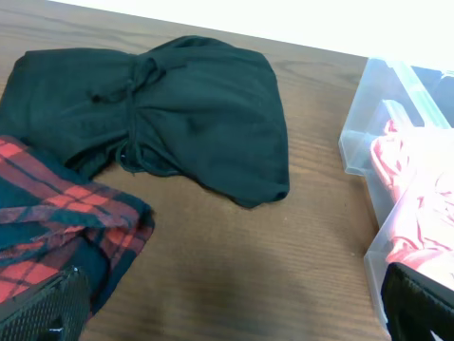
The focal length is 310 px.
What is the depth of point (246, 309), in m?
0.223
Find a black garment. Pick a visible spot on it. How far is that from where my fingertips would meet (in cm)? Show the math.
Where the fingertips would meet: at (225, 280), depth ≈ 9.5 cm
Black garment: at (173, 108), depth ≈ 28.3 cm
Forward = object depth − fingertip depth = 28.3 − 9.5 = 18.8 cm
Right of the fingertips ≈ -5.0 cm
Down from the fingertips ≈ -9.1 cm
Distance = √(forward² + right² + down²) = √(18.8² + (-5.0)² + (-9.1)²) = 21.5 cm
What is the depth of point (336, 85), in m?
0.484
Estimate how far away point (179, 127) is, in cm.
27.4
